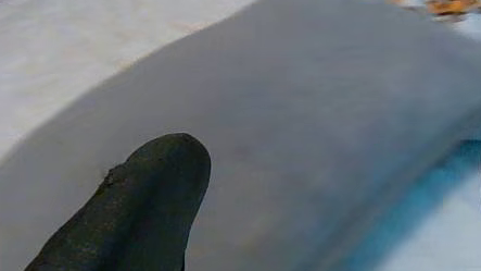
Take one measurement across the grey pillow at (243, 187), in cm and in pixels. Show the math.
Physical size ≈ 19.0 cm
Opposite edges: (127, 70), (325, 269)
Apparent size = √((325 − 127)² + (269 − 70)²) = 281 px
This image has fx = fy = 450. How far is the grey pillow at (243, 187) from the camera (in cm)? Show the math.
Distance = focal length × physical size ÷ apparent size = 450 × 19.0 ÷ 281 = 30.4 cm
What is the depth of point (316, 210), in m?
0.24
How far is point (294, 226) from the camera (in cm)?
23.7
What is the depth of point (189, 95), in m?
0.28
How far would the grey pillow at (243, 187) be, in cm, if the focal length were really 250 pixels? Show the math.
Distance = focal length × physical size ÷ apparent size = 250 × 19.0 ÷ 281 = 16.9 cm
